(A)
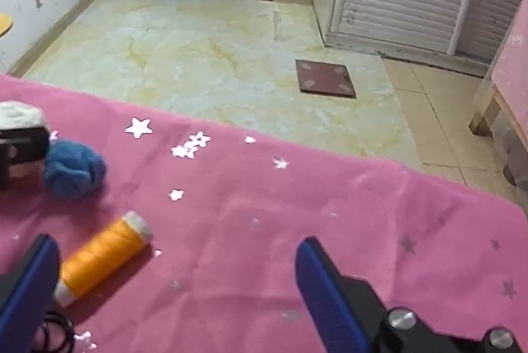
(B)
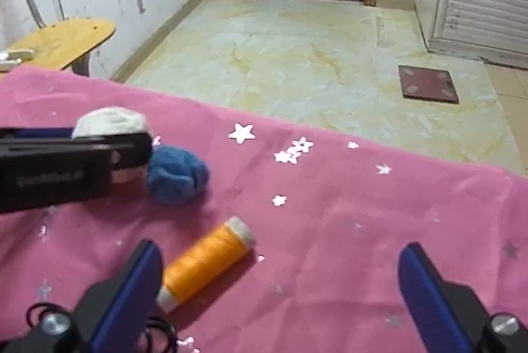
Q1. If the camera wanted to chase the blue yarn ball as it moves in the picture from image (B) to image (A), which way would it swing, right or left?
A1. Left

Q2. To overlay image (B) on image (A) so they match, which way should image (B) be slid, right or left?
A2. Left

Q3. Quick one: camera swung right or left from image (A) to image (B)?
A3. Left

